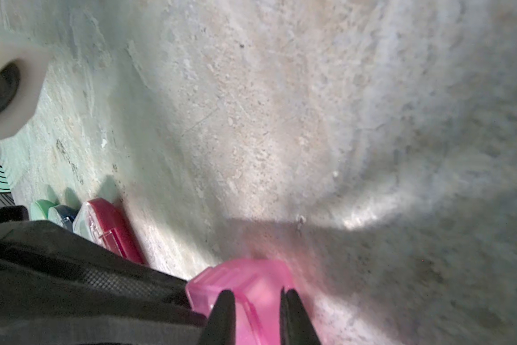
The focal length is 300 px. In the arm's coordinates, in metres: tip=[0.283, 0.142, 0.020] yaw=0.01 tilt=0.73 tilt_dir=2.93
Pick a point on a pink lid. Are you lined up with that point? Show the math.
Pink lid: pixel (253, 278)
Going straight down, the gripper lands at: (259, 297)
Error right in the image ≈ -0.006 m
Error up in the image ≈ 0.002 m
Image right, in the arm's axes = (cos(yaw), sin(yaw)) = (cos(0.01), sin(0.01)) = (1.000, 0.010)
Image up, in the arm's axes = (-sin(yaw), cos(yaw)) = (-0.010, 1.000)
Move = error right × image right + error up × image up = -0.006 × (1.000, 0.010) + 0.002 × (-0.010, 1.000) = (-0.006, 0.002) m
New position = tip + move = (0.283, 0.142) + (-0.006, 0.002) = (0.277, 0.144) m
Distance to move = √((-0.006)² + 0.002²) = 0.006 m
Lined up (within 0.02 m)? 0.006 < 0.02, so yes
